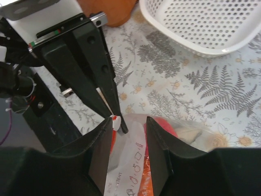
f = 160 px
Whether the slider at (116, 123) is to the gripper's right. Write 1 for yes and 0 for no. 0
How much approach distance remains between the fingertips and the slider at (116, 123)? Approx. 0.5 inches.
